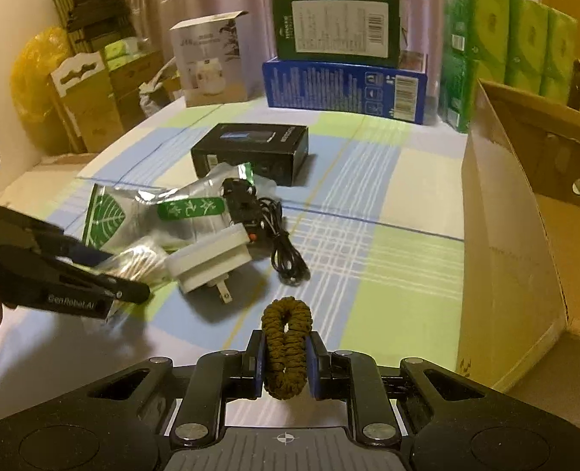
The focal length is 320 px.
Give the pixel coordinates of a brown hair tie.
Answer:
(283,343)

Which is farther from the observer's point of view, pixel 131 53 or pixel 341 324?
pixel 131 53

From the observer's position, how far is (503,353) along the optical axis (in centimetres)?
11.2

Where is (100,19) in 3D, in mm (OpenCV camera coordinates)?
(-1078, -1296, 1314)

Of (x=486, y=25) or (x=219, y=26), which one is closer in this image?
(x=486, y=25)

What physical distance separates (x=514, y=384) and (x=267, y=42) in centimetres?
166.6

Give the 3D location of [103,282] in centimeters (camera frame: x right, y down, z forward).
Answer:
(-12.4, 2.9, 18.8)

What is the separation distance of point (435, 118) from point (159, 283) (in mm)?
508

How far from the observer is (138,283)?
22.9 centimetres

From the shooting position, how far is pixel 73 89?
0.999 metres

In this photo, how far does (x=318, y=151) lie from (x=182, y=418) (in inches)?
15.68

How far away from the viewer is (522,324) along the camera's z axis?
0.101m

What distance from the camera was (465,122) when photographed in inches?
17.61

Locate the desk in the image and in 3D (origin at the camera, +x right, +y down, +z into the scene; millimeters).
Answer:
(371, 241), at (74, 5, 289)

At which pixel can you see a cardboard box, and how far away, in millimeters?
(513, 241), 133 millimeters

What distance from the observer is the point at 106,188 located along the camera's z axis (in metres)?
0.314

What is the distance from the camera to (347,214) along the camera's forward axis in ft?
1.051

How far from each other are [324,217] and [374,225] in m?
0.050

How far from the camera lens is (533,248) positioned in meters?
0.104

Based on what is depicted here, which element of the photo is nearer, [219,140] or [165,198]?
[165,198]
